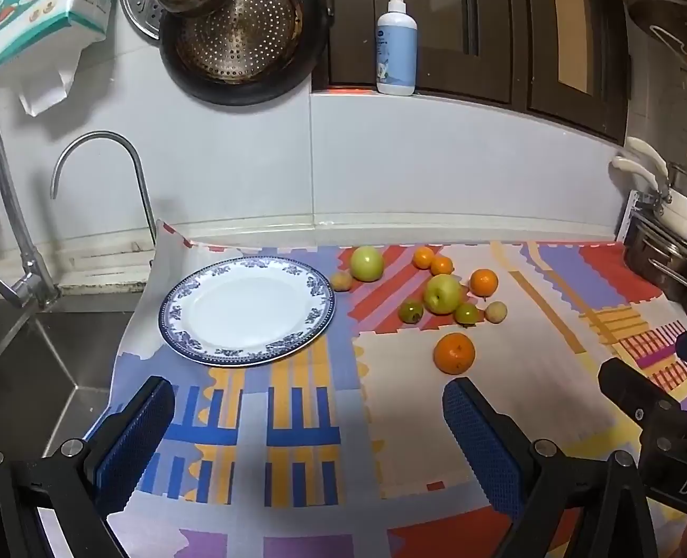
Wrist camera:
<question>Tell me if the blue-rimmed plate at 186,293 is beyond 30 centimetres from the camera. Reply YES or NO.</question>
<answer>YES</answer>
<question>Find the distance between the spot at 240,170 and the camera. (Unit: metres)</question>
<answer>It's about 0.443 metres away.</answer>
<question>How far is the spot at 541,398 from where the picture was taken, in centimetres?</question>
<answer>Depth: 27.7 centimetres.</answer>
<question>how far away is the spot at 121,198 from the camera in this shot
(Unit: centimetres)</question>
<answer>Around 43.0 centimetres.</answer>
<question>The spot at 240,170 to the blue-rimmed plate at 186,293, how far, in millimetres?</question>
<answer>The distance is about 196 millimetres.</answer>
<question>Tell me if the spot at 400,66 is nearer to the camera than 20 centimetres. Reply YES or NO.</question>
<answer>NO</answer>
